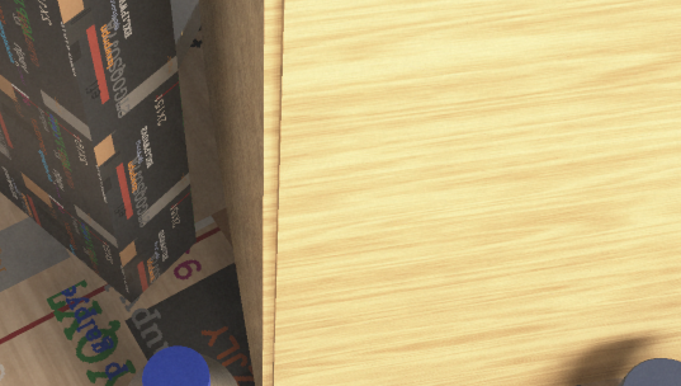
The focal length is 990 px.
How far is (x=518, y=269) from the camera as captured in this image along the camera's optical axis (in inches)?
17.35

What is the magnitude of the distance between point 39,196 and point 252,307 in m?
0.16

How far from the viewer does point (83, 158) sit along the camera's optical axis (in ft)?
1.58

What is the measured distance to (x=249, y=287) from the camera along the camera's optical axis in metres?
0.51

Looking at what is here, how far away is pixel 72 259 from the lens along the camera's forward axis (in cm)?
61.4

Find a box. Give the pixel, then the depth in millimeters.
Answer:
(31, 33), 418 millimeters

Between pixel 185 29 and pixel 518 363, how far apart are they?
326 mm

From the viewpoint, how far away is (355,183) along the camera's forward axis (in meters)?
0.35

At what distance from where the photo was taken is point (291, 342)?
18.05 inches

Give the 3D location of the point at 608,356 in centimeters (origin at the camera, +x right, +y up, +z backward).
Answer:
(14.9, -9.1, -56.0)

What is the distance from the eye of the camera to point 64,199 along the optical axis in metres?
0.55

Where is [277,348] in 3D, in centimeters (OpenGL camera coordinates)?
(-3.0, -7.2, -46.1)

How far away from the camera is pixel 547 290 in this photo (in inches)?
18.34
